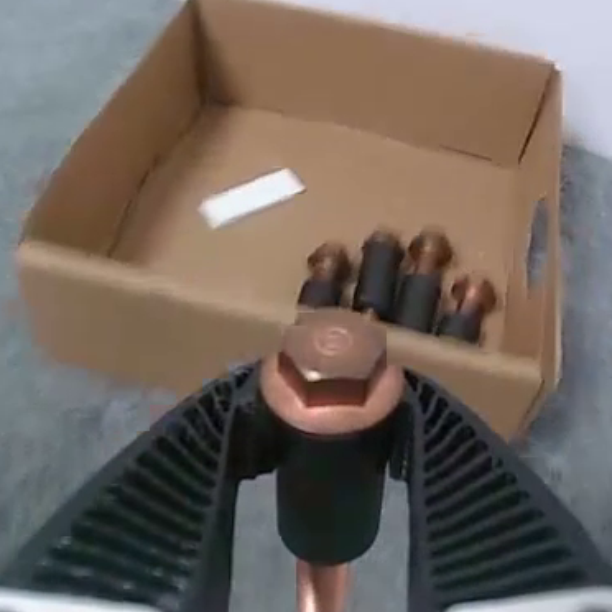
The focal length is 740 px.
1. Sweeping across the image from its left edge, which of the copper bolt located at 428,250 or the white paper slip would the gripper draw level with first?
the white paper slip
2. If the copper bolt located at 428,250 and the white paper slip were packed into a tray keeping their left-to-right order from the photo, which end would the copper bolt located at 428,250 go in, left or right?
right
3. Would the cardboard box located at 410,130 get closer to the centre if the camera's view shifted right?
yes
